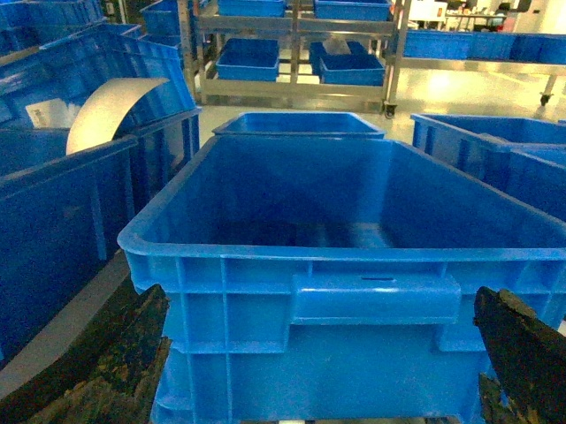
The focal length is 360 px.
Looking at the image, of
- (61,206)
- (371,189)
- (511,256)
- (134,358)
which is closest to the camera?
(134,358)

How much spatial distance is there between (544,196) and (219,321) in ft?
1.587

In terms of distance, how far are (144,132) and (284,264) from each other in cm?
51.9

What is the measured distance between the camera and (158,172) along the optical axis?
0.728 m

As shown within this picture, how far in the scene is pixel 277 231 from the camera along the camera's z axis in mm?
620

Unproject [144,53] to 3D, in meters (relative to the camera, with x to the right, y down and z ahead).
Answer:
(-0.300, -0.348, 0.731)

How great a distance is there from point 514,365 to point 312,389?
20.6cm

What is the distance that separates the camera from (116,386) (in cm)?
7.4

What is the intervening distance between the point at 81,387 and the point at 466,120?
112.6cm

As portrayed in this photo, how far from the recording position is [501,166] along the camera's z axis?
23.17 inches

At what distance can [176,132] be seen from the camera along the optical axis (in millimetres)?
839

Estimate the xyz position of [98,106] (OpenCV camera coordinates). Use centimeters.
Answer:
(-29.5, -17.8, 54.6)

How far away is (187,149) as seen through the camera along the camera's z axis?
92.4 cm

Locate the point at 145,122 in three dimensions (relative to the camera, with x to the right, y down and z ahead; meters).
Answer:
(-0.268, -0.185, 0.659)

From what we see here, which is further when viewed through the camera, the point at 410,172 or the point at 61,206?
the point at 410,172

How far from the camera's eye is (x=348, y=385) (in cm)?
26.5

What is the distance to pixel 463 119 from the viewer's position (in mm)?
1003

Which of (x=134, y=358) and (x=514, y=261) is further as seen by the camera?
(x=514, y=261)

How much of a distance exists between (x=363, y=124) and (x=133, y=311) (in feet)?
2.614

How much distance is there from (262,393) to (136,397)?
206 mm

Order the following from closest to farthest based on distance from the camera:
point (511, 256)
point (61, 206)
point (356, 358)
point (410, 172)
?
point (511, 256) < point (356, 358) < point (61, 206) < point (410, 172)

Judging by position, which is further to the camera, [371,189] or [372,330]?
[371,189]

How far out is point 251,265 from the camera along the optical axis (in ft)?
0.699
